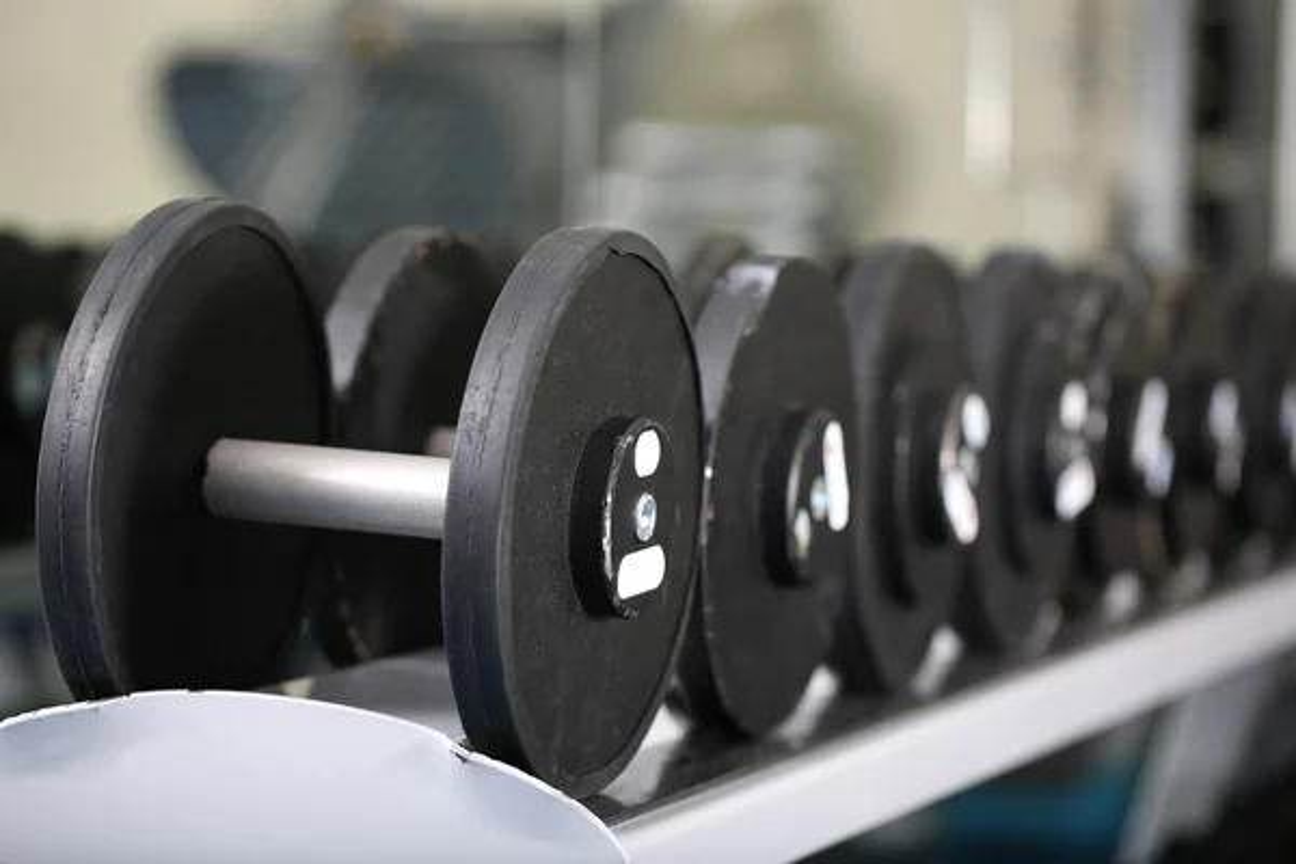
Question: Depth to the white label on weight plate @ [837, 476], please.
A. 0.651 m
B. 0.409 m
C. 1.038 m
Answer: C. 1.038 m

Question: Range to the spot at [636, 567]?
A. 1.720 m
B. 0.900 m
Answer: B. 0.900 m

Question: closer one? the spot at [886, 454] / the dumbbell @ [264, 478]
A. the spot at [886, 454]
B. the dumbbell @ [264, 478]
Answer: B. the dumbbell @ [264, 478]

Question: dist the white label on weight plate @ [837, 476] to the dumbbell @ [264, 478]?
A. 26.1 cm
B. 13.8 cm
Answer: A. 26.1 cm

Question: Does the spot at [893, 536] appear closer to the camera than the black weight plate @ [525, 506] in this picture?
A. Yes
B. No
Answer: B. No

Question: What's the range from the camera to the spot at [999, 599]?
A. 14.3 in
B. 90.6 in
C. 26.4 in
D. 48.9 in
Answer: D. 48.9 in

